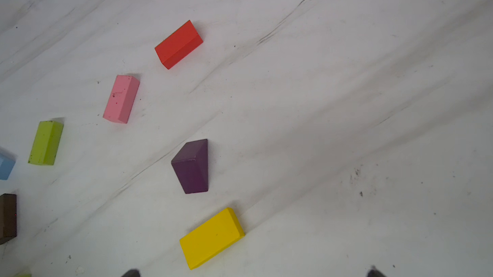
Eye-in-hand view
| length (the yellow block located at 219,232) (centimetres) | 6.3 |
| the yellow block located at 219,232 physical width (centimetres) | 3.1 |
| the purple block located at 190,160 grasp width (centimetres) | 3.6 |
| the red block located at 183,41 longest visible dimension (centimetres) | 6.0 |
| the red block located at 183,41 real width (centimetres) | 3.2 |
